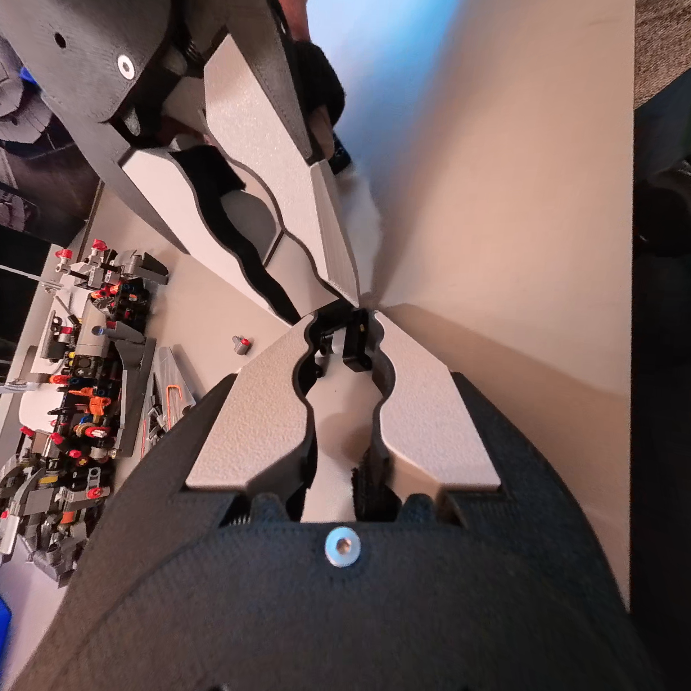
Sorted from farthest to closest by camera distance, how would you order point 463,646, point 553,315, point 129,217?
point 129,217, point 553,315, point 463,646

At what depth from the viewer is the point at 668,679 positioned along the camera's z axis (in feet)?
0.267

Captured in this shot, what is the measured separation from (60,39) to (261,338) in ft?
0.467

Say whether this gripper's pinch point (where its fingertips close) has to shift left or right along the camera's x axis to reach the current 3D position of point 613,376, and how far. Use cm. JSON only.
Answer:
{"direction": "right", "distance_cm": 9.3}

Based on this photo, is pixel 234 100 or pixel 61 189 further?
pixel 61 189

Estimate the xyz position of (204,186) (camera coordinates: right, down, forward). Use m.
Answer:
(-0.059, -0.067, 0.122)

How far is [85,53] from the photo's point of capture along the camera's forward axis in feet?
0.309

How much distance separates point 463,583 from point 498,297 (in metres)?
0.109

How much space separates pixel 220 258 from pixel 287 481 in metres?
0.106

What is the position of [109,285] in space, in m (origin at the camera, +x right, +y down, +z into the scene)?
(-0.235, -0.060, 0.288)

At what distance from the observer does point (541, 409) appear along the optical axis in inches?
4.29

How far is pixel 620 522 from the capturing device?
92 mm

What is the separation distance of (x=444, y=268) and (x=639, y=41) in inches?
48.00

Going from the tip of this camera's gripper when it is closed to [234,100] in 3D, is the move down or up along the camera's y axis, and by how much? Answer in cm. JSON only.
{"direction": "up", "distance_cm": 6.5}

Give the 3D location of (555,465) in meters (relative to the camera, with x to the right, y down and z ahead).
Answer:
(0.075, 0.043, 0.104)

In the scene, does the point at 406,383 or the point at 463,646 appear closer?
the point at 463,646

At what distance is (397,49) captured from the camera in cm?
18.5

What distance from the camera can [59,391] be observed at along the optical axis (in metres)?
0.247

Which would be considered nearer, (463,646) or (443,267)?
(463,646)

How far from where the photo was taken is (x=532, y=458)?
68 mm

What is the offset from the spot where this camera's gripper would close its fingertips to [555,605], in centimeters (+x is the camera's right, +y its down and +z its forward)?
(3.1, 5.4, -10.9)

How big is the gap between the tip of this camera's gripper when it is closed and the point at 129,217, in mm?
361

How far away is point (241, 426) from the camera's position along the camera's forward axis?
0.076m

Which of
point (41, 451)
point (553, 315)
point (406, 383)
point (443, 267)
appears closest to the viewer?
point (406, 383)

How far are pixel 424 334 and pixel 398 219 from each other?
0.221 feet

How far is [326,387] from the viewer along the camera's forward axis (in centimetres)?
16.0

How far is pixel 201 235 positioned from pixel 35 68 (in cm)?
7.0
